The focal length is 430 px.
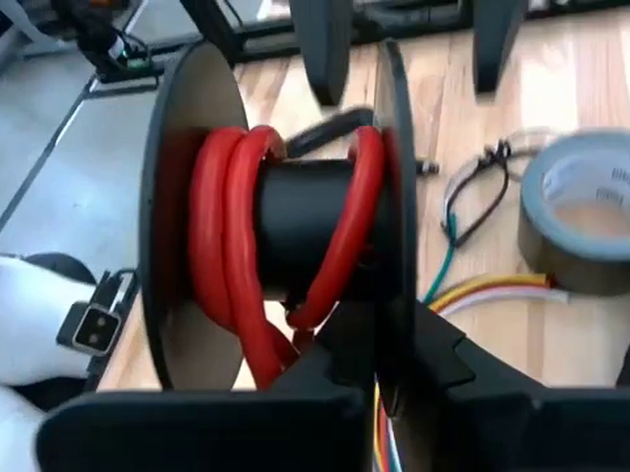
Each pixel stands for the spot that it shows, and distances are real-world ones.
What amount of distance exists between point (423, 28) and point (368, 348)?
1.781ft

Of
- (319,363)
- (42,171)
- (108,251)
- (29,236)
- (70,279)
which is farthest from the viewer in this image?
(42,171)

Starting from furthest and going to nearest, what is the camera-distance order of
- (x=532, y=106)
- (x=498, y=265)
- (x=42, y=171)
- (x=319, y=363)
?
(x=42, y=171) → (x=532, y=106) → (x=498, y=265) → (x=319, y=363)

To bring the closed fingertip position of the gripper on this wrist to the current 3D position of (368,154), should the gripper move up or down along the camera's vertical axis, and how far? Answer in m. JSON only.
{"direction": "up", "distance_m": 0.035}

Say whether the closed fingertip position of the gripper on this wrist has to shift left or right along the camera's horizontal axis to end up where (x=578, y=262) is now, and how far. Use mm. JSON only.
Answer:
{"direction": "right", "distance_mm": 163}

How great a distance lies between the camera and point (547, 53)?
44.8 centimetres

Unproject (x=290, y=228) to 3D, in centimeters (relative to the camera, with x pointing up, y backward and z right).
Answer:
(0.2, -9.3, -0.5)

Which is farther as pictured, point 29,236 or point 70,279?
point 29,236

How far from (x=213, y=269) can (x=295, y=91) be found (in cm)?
51.9

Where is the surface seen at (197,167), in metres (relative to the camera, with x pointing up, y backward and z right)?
(0.015, -0.094, -0.026)

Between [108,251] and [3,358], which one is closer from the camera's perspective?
[3,358]

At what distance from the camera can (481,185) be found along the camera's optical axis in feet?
1.31

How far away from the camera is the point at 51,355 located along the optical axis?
71.1 cm

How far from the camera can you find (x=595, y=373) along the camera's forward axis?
29.4 cm

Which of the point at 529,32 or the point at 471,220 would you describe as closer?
the point at 471,220

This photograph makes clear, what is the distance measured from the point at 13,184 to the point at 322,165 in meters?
2.67

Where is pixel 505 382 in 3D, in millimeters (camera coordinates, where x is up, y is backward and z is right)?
(-21, -58, 27)

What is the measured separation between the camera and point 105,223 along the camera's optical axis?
1.82 metres

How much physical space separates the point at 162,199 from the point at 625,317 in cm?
34.7

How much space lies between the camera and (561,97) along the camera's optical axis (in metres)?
0.41

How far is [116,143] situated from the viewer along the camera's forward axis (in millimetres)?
2093

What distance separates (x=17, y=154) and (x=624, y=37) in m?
2.79

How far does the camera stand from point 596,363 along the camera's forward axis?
297 mm

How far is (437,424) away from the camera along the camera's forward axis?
60mm

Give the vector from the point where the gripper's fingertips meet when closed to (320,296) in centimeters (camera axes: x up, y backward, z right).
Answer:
(0.5, 2.0, -1.3)

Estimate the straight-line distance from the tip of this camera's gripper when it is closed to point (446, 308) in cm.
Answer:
26.0

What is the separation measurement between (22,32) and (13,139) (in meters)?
1.01
